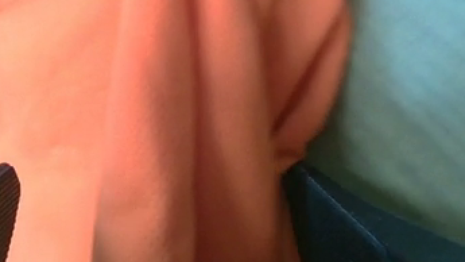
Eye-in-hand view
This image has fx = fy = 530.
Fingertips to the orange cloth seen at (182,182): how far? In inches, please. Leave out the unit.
1.3
